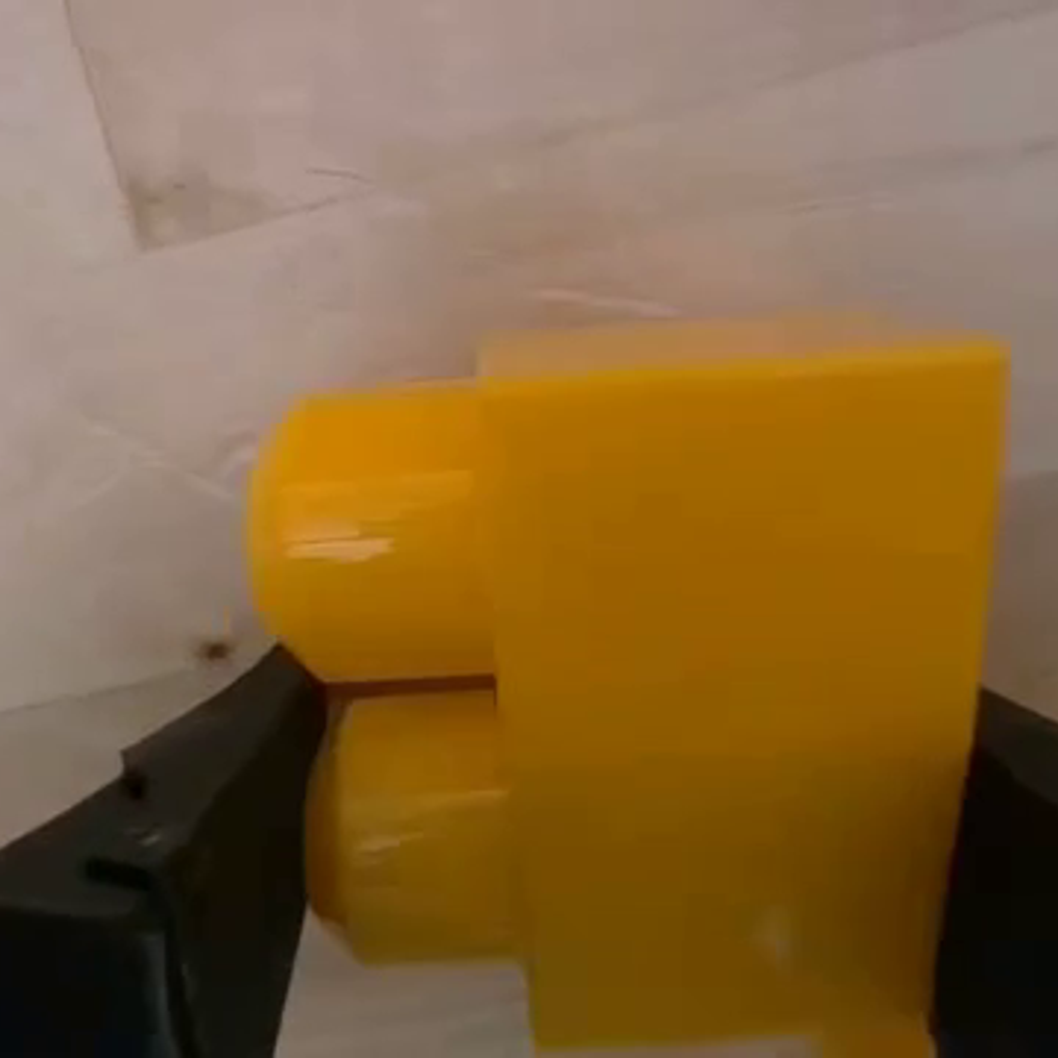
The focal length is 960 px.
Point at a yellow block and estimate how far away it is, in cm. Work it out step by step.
Pixel: (745, 501)
Opposite edges: (500, 681), (973, 696)
Size in pixels = √((973 - 500)² + (696 - 681)²) = 473 px
Physical size ≈ 3.6 cm
Distance from the camera = focal length · physical size / size in pixels = 960 · 3.6 / 473 = 7.3 cm
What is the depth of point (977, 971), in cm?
7.4
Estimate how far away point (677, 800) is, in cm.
7.6
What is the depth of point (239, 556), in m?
0.091
